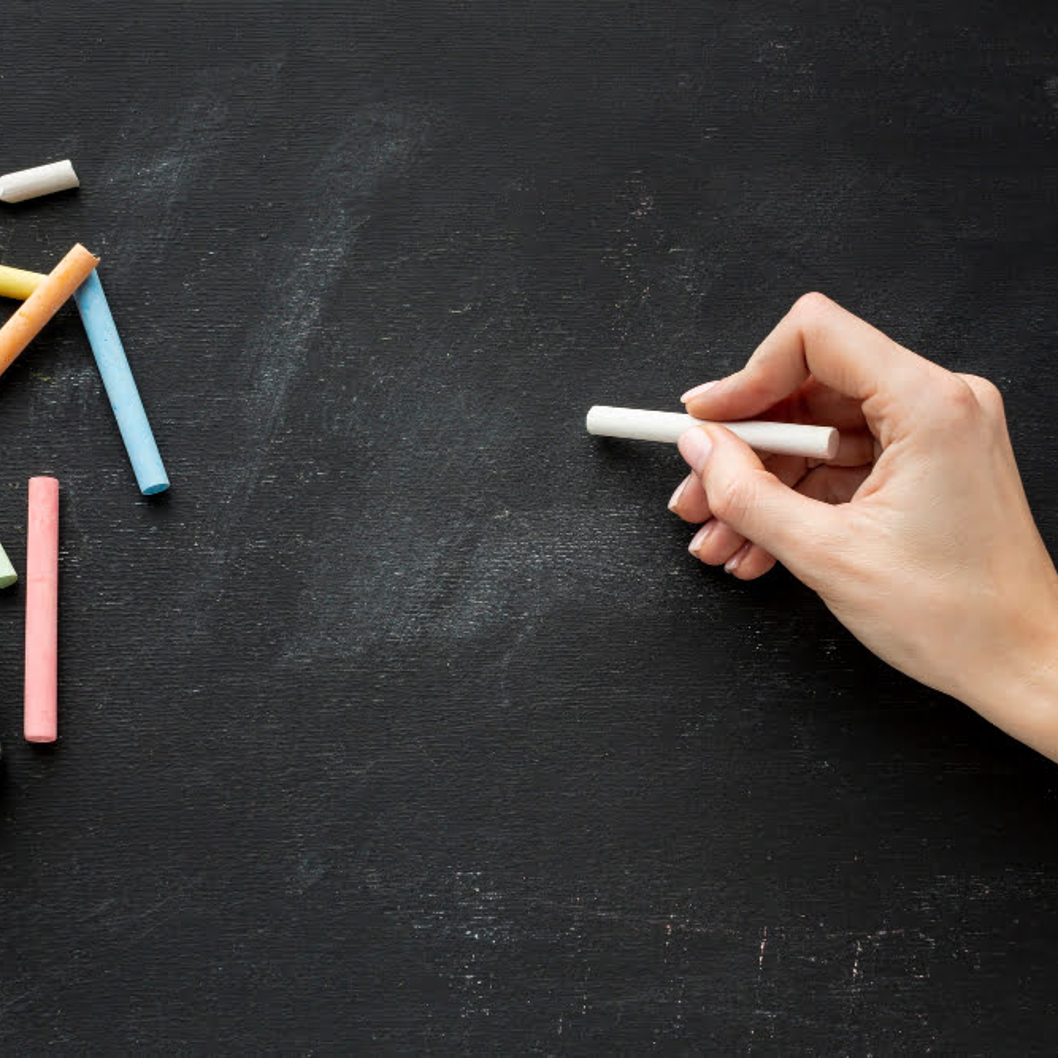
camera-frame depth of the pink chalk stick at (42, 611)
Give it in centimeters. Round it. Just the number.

54

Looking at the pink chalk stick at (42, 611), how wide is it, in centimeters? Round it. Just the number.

1

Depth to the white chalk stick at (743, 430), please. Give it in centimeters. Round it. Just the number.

53

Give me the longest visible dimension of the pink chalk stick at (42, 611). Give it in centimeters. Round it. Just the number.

8

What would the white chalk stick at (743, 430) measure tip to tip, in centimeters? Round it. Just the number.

8

